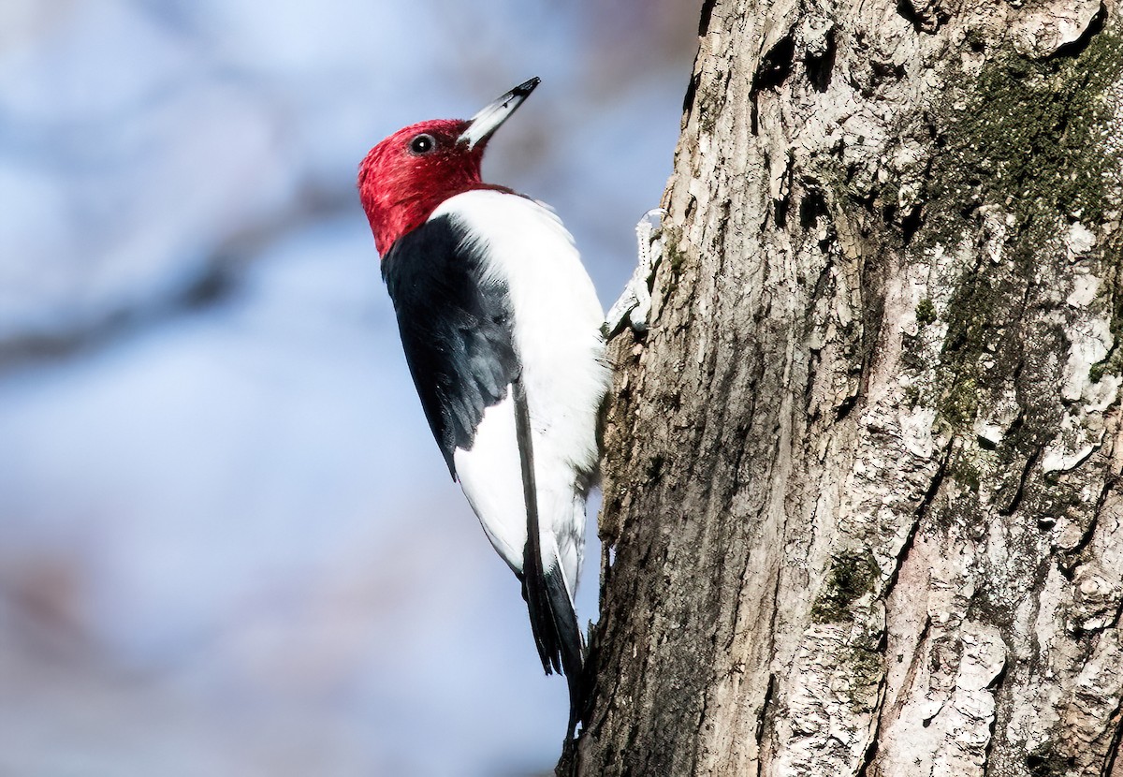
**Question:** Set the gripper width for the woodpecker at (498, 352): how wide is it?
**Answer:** around 2.4 inches

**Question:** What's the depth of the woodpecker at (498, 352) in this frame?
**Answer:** around 19.4 inches

